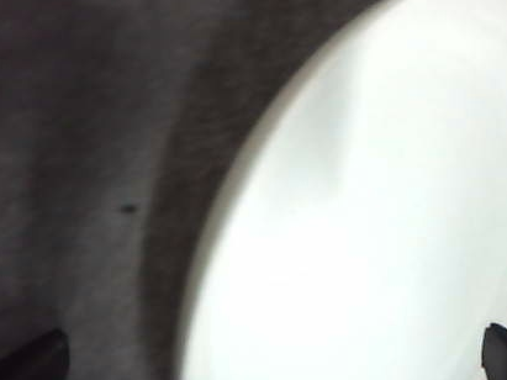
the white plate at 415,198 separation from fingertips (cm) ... 9.3
